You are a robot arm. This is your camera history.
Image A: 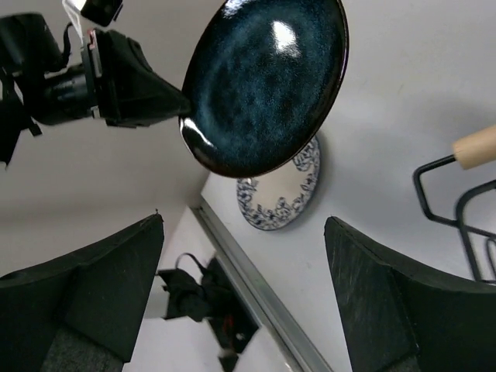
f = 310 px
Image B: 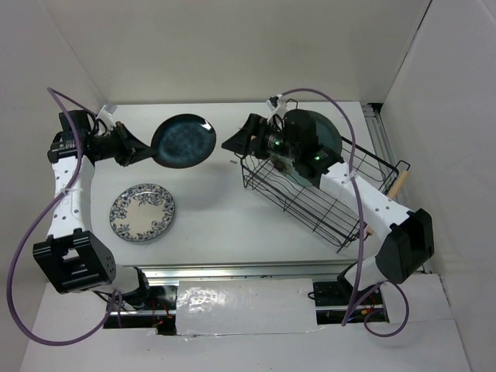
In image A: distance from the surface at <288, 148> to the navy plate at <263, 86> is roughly 0.064 m
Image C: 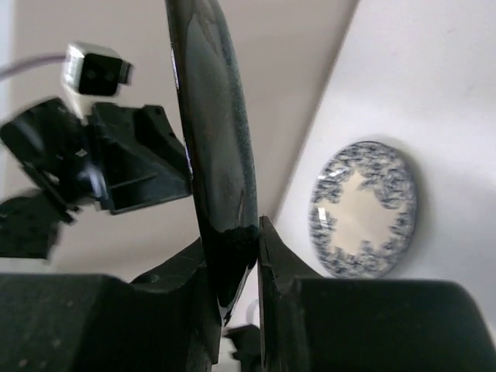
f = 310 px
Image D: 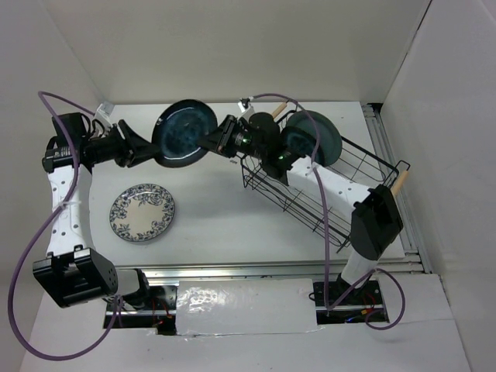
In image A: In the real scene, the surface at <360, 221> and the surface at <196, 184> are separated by 0.482 m, point to point.
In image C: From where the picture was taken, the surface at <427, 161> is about 0.391 m away.
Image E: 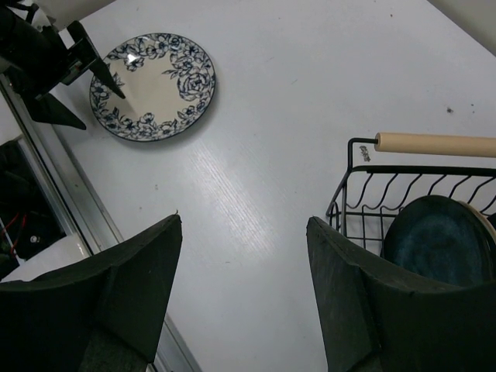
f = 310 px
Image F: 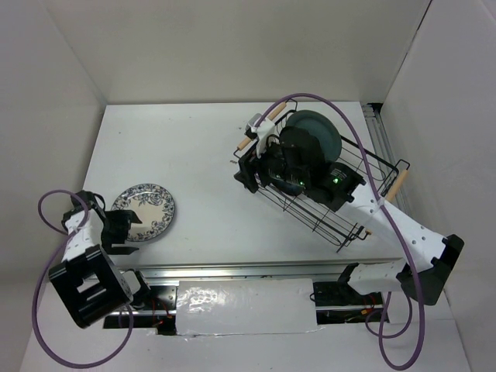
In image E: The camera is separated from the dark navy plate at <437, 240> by 0.340 m.
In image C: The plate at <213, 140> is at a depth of 0.092 m.
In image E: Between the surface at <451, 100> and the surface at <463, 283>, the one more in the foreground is the surface at <463, 283>.
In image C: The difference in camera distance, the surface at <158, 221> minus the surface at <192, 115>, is 0.579 m.
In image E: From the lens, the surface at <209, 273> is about 0.440 m away.
